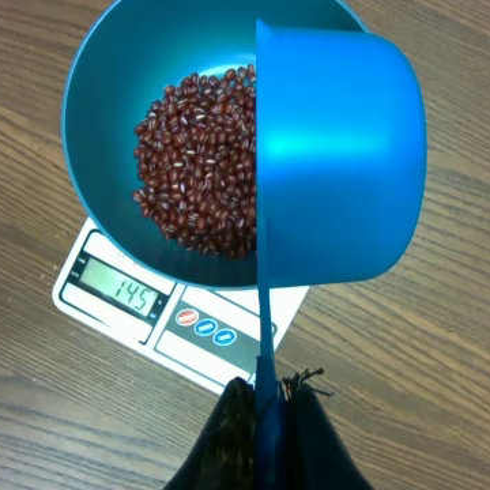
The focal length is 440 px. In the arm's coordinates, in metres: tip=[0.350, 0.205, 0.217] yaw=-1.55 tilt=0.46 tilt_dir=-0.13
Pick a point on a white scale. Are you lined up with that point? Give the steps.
White scale: pixel (184, 324)
Going straight down, the gripper lands at: (281, 404)
Offset right in the picture ≈ -0.052 m
Offset up in the picture ≈ -0.014 m, ignoring height (the point only appears above the landing spot because of the viewpoint)
Picture right, in the arm's axes = (cos(yaw), sin(yaw)) = (cos(-1.55), sin(-1.55)) = (0.021, -1.000)
Picture up, in the arm's axes = (-sin(yaw), cos(yaw)) = (1.000, 0.021)
Move = offset right * picture right + offset up * picture up = -0.052 * (0.021, -1.000) + (-0.014) * (1.000, 0.021) = (-0.015, 0.052) m
Goal = tip + move = (0.350, 0.205) + (-0.015, 0.052) = (0.335, 0.257) m
Distance to move = sqrt((-0.015)^2 + 0.052^2) = 0.054 m
Lined up (within 0.02 m)? 0.054 >= 0.02, so no
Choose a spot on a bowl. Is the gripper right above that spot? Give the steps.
Bowl: pixel (154, 41)
Going straight down, the gripper lands at: (281, 404)
Offset right in the picture ≈ -0.063 m
Offset up in the picture ≈ 0.155 m
Picture right, in the arm's axes = (cos(yaw), sin(yaw)) = (cos(-1.55), sin(-1.55)) = (0.021, -1.000)
Picture up, in the arm's axes = (-sin(yaw), cos(yaw)) = (1.000, 0.021)
Move = offset right * picture right + offset up * picture up = -0.063 * (0.021, -1.000) + 0.155 * (1.000, 0.021) = (0.154, 0.066) m
Goal = tip + move = (0.350, 0.205) + (0.154, 0.066) = (0.504, 0.271) m
Distance to move = sqrt(0.154^2 + 0.066^2) = 0.168 m
Lined up (within 0.02 m)? 0.168 >= 0.02, so no
